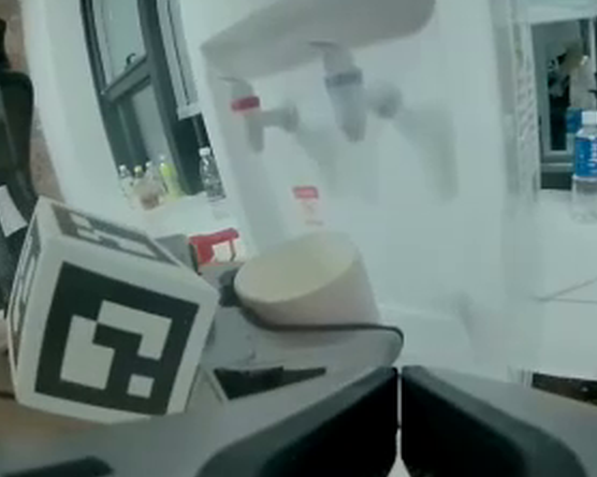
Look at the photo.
Q1. depth from camera for point (187,316)
In centimetres, please. Reply in plain English.
A1. Somewhere near 12.8 centimetres.

Q2. Is point (576,241) further back in the scene than point (181,56)?
A2. no

Q3. Estimate the distance between the camera and point (209,181). In centimetres, please. Reply in plain English.
A3. Roughly 104.3 centimetres from the viewpoint.

Q4. Say which is nearer to the lens: point (409,190) or point (166,383). Reply in plain English.
A4. That would be point (166,383).

Q5. How far is point (576,241) located from point (187,316)? In centimetres, please. Reply in plain English.
A5. ~61.9 centimetres

Q6. Need depth of point (299,344) from the camera. In centimetres, please. Reply in plain English.
A6. The depth is 17.8 centimetres.

Q7. how far away is point (166,383) from point (299,344)
In centimetres, please. Reply in plain English.
A7. 7.3 centimetres or so.

Q8. Give me the direct distance from point (409,190) to point (181,56). In centimetres, please. Reply in plain English.
A8. Roughly 150.8 centimetres.

